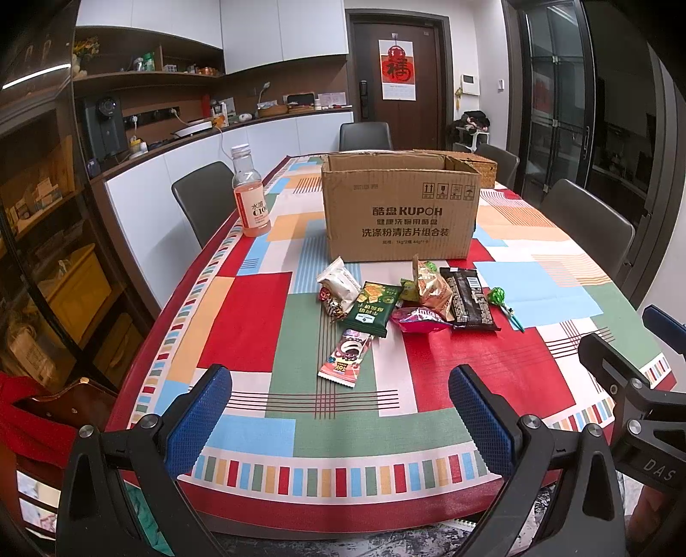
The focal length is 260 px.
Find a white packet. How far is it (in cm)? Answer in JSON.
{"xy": [334, 277], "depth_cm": 33.1}
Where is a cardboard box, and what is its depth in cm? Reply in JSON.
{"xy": [389, 205], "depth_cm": 34.9}
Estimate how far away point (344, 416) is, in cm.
22.8
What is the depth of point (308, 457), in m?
0.20
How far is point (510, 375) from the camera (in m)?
0.24
